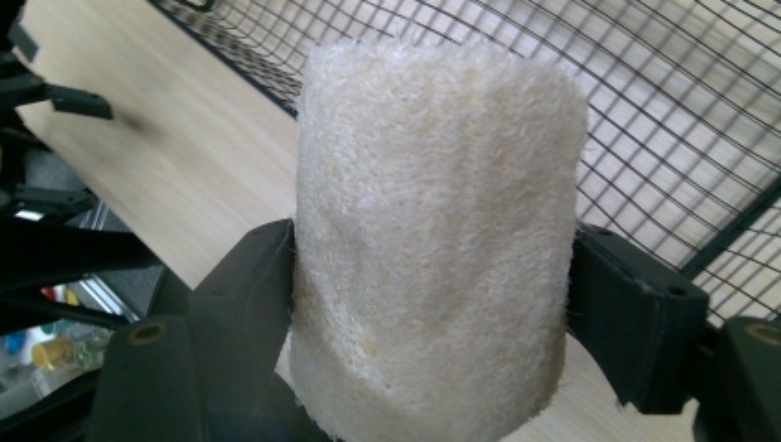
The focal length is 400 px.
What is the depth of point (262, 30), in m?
0.293
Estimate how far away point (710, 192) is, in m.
0.202
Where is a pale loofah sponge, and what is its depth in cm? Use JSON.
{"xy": [442, 127], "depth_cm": 6.4}
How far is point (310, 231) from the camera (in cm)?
8.0
